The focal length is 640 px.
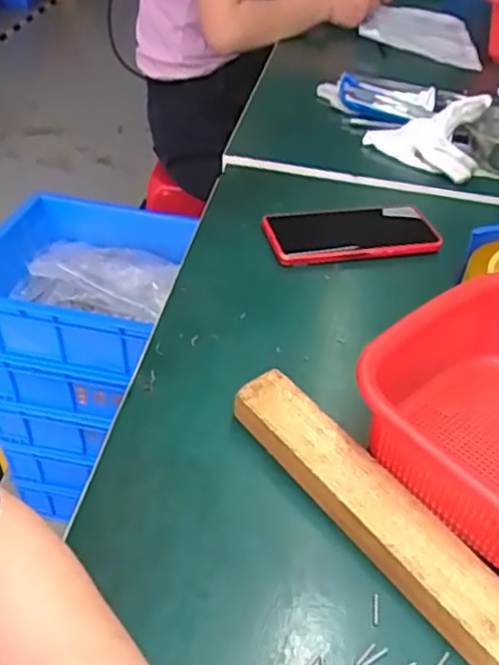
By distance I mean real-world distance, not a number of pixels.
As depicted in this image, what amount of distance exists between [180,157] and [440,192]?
0.616 m

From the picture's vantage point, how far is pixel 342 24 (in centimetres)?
118.0

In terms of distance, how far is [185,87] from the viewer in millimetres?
1214

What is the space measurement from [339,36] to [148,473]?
3.230 feet

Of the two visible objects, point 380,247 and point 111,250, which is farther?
point 111,250

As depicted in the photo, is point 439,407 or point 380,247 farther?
point 380,247

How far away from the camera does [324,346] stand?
0.518m

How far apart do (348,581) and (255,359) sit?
0.197 meters

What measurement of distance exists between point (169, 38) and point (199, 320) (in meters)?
0.844

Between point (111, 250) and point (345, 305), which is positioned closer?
point (345, 305)

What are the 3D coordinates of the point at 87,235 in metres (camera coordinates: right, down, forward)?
(-0.271, -0.160, 1.121)

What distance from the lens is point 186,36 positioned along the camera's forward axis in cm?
116.7

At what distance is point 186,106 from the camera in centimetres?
120.5

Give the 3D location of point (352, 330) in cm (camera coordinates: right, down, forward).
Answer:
(8.7, -0.1, 53.6)

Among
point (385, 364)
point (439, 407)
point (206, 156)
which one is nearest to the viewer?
point (385, 364)

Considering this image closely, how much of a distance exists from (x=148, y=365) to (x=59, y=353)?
48.2 centimetres

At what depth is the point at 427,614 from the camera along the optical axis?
12.99 inches

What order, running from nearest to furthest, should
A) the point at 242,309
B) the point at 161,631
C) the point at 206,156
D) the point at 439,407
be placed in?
the point at 161,631
the point at 439,407
the point at 242,309
the point at 206,156

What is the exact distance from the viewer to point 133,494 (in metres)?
0.396

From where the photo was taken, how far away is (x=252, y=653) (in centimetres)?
32.1

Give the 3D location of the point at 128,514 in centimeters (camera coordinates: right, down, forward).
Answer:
(-7.4, 11.2, 38.6)

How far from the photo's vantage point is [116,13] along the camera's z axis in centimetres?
131.9

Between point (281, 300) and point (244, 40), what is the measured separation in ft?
2.374
